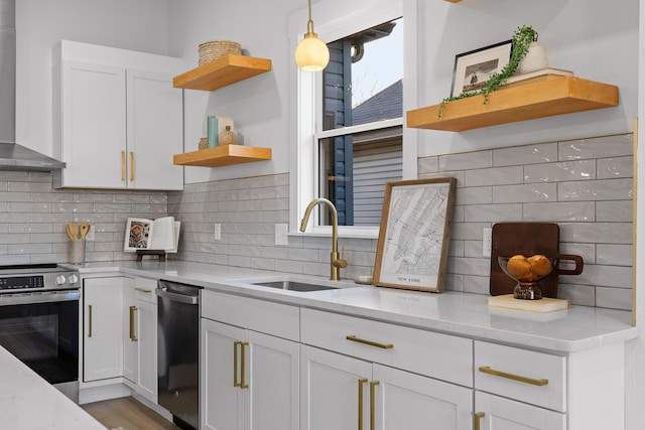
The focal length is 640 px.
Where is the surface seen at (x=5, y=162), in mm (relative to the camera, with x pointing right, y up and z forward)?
(-1996, 330, 4051)

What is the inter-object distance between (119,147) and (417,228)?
266cm

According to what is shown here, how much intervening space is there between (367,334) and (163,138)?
3051 mm

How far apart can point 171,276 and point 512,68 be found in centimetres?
215

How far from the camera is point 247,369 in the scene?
9.68ft

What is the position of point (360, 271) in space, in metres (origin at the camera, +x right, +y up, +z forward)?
(0.19, -0.28, 3.23)

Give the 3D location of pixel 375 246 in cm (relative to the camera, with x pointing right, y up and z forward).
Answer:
(26, -15, 314)

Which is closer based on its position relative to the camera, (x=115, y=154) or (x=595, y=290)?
(x=595, y=290)

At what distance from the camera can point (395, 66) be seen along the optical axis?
324 centimetres

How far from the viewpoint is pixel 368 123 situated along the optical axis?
3379 mm

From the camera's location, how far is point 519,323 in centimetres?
186

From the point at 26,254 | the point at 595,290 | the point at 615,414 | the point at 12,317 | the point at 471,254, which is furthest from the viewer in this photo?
the point at 26,254

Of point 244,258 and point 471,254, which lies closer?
point 471,254

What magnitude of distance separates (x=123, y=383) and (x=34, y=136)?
1.84 m

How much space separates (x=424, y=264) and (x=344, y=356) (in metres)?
0.61

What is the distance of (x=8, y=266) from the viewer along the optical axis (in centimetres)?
429

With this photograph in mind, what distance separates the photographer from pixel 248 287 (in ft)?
9.62

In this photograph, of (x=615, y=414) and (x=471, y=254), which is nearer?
(x=615, y=414)

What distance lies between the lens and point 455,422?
1.91 metres

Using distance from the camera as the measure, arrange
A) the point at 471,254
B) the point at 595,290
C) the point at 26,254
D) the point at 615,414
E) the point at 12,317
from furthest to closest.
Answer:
the point at 26,254 > the point at 12,317 > the point at 471,254 > the point at 595,290 > the point at 615,414

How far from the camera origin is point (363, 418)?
7.30 feet

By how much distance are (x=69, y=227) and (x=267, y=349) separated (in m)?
2.45

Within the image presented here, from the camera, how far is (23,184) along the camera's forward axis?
4.52 metres
